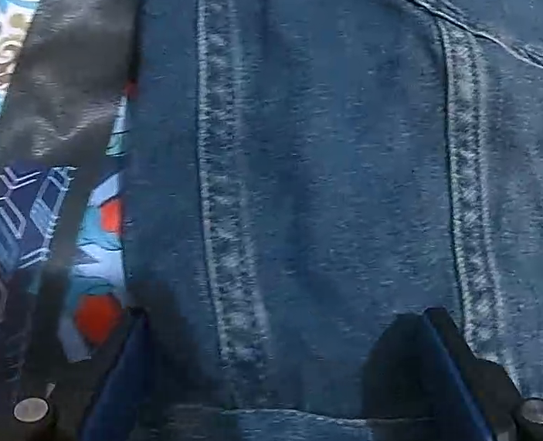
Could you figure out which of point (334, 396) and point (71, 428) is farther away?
Point (334, 396) is more distant.
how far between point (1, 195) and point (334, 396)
roughly 10.3 centimetres
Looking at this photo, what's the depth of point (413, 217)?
Close to 12.5 centimetres.
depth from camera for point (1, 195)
About 11.8 centimetres.
